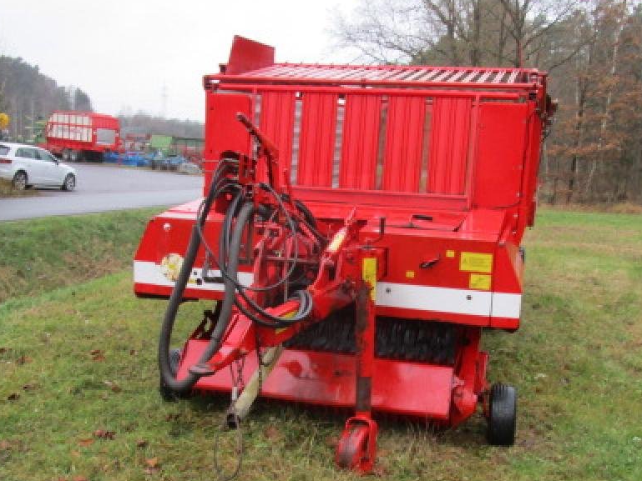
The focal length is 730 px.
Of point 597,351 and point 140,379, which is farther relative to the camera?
point 597,351

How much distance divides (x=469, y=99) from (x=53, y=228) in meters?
11.0

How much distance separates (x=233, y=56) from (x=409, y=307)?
9.21ft

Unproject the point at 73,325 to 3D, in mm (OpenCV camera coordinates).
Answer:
(-2351, 816, 7046)

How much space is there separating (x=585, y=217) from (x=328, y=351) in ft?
76.8

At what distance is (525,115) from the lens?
5.17 meters

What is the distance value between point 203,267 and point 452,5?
31.2 metres

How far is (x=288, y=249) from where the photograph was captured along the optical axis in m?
4.10

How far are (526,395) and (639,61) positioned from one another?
3398 centimetres

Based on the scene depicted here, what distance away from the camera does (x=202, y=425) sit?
180 inches

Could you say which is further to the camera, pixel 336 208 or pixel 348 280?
pixel 336 208

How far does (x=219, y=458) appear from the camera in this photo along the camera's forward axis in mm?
4106

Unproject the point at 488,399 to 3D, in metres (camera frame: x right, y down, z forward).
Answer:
(1.10, 1.04, 4.70)

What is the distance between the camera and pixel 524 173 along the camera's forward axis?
5.66m

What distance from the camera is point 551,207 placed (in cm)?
3404

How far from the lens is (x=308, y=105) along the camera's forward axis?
562 cm

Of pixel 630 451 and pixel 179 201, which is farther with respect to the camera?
pixel 179 201

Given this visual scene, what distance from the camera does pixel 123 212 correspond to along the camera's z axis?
58.9 ft

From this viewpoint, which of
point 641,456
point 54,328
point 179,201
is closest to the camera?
point 641,456

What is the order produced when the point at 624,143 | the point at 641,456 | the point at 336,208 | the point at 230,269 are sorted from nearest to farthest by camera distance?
the point at 230,269, the point at 641,456, the point at 336,208, the point at 624,143

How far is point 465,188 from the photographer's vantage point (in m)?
5.29

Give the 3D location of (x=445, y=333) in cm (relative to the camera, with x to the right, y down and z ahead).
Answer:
(90, 68, 526)

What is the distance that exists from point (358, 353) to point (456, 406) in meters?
0.79
